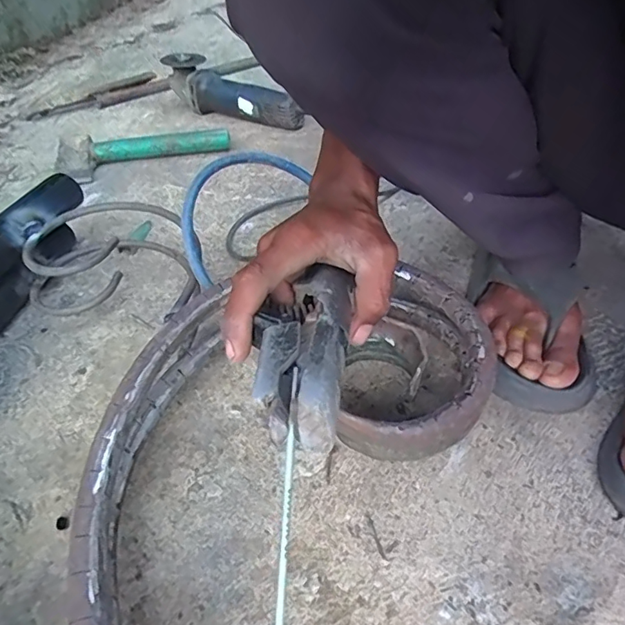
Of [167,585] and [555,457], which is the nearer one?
[167,585]

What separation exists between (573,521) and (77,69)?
1.347 m

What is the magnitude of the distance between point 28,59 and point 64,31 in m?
0.273

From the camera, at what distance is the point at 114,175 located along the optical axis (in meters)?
0.792

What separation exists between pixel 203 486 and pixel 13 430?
17.9cm

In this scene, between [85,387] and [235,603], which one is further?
[85,387]

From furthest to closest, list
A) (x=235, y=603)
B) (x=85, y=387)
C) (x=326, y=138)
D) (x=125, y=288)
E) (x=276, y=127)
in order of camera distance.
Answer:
(x=276, y=127) → (x=125, y=288) → (x=85, y=387) → (x=326, y=138) → (x=235, y=603)

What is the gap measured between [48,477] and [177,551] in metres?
0.128

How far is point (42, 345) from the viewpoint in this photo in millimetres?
512

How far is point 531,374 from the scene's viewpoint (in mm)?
424

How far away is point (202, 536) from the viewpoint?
362 mm

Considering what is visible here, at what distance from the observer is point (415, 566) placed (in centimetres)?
34.2

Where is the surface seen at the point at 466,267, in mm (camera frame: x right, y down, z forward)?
(175, -51, 582)

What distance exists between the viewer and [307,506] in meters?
0.376

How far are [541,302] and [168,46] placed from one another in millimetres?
1311

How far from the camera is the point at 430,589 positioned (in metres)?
0.331

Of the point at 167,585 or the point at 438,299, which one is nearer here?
the point at 167,585

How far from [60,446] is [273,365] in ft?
0.961

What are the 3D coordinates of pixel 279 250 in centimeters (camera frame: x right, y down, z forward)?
(-1.9, -3.5, 28.8)

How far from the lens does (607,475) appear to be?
37.6 cm

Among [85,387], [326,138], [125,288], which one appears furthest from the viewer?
[125,288]

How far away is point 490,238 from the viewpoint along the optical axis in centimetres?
36.9

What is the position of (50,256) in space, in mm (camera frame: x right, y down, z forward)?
(-291, -63, 569)
